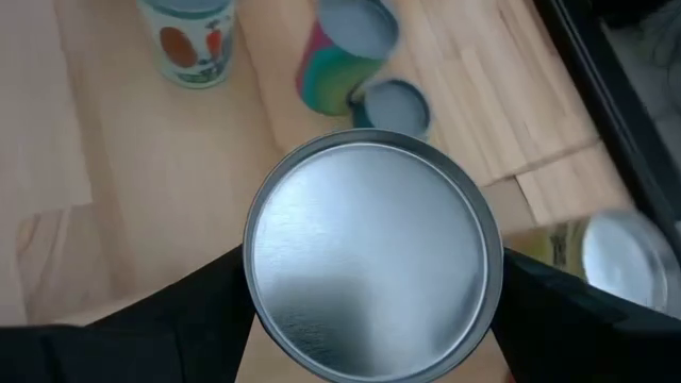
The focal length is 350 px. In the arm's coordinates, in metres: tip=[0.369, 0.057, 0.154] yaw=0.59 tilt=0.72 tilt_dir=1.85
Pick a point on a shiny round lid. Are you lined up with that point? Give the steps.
Shiny round lid: at (372, 255)
Going straight down, the gripper lands at: (371, 252)
Error right in the image ~ -0.006 m
Error up in the image ~ -0.003 m
Image right, in the arm's axes = (cos(yaw), sin(yaw)) = (cos(0.59), sin(0.59)) = (0.831, 0.556)
Image up, in the arm's axes = (-sin(yaw), cos(yaw)) = (-0.556, 0.831)
Move = error right * image right + error up * image up = -0.006 * (0.831, 0.556) + (-0.003) * (-0.556, 0.831) = (-0.003, -0.006) m
New position = tip + move = (0.369, 0.057) + (-0.003, -0.006) = (0.366, 0.051) m
Length of the move = sqrt((-0.003)**2 + (-0.006)**2) = 0.007 m
Lined up (within 0.02 m)? 0.007 < 0.02, so yes
